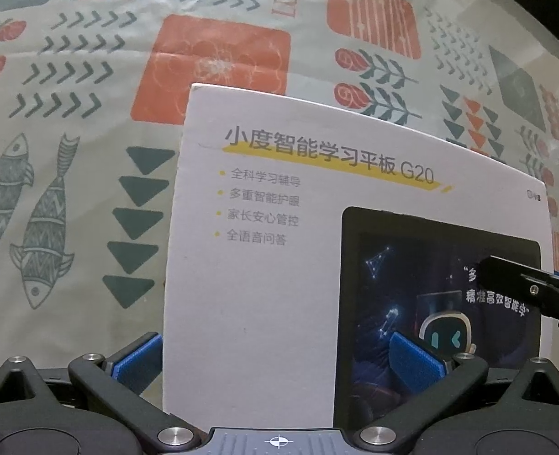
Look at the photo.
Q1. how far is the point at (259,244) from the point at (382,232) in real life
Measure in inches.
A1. 2.2

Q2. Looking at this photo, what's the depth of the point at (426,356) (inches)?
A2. 3.9

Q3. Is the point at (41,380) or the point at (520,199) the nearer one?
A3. point at (41,380)

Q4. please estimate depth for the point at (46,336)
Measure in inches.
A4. 7.1

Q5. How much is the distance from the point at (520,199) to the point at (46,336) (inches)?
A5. 12.7

